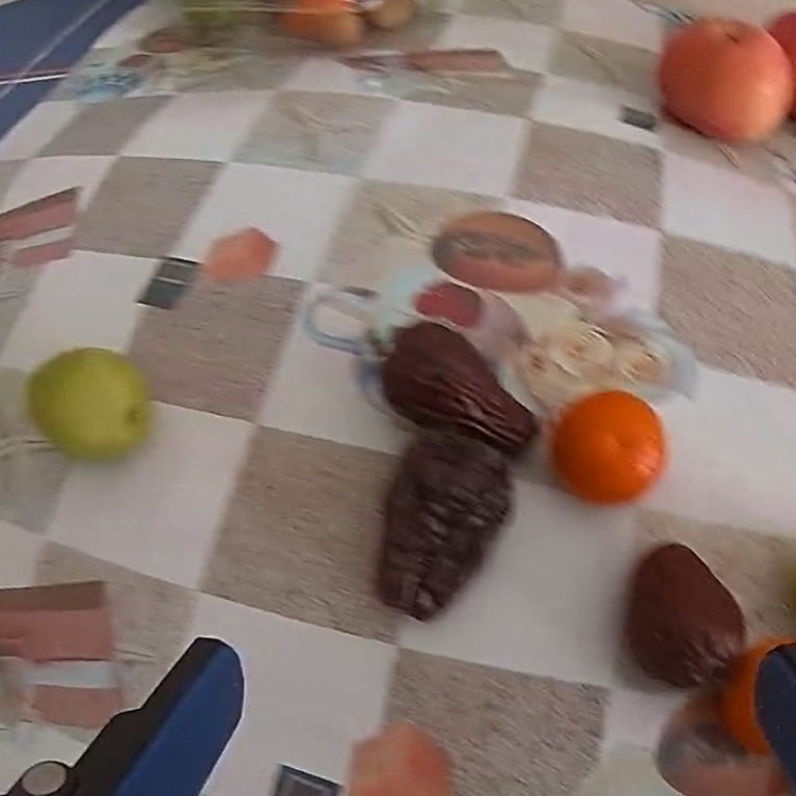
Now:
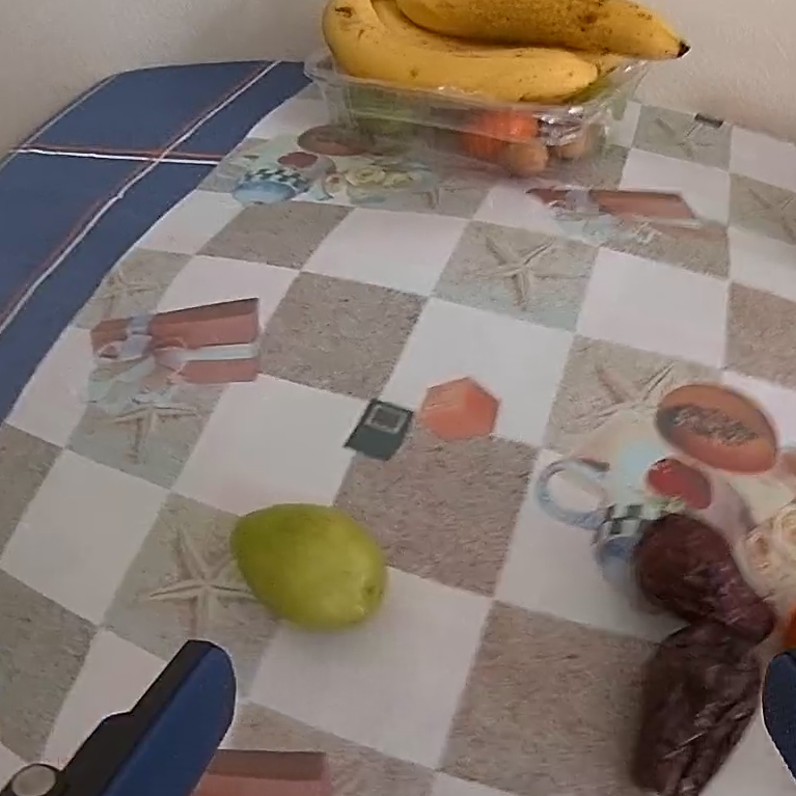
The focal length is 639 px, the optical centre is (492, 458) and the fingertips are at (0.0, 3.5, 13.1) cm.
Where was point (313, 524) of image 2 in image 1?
[78, 361]
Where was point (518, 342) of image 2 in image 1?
[302, 191]
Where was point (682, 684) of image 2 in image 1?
[412, 486]
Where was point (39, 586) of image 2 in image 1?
out of view
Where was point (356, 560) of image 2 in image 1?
[114, 389]
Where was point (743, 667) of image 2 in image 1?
[477, 468]
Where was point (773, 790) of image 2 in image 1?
[541, 612]
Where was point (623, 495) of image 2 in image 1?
[387, 318]
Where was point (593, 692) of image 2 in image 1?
[346, 508]
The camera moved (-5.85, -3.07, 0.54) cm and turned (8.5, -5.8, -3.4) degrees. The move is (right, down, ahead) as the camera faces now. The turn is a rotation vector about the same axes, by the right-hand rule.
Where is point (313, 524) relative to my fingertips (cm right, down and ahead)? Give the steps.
Match in image 1: (78, 361)
Lens distortion: too large to triangulate
Depth ≈ 17.9 cm
Right of the camera ≈ -5.2 cm
Down from the camera ≈ 1.9 cm
From the fingertips = (right, down, depth) − fingertips = (-5.2, 1.9, 17.9) − (0.0, 3.5, 13.1) = (-5.2, -1.6, 4.8) cm
Would closing now pinch that exact spot? no
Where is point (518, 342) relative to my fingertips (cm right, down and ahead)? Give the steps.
Match in image 1: (302, 191)
Lens distortion: too large to triangulate
Depth ≈ 25.9 cm
Right of the camera = (x − centre x) × depth / focal length = (518 − 492) × 25.9 / 639 = 1.1 cm
Down from the camera = (y − centre y) × depth / focal length = (342 − 458) × 25.9 / 639 = -4.7 cm
From the fingertips = (right, down, depth) − fingertips = (1.1, -4.7, 25.9) − (0.0, 3.5, 13.1) = (1.1, -8.2, 12.8) cm
Would closing now pinch that exact spot? no
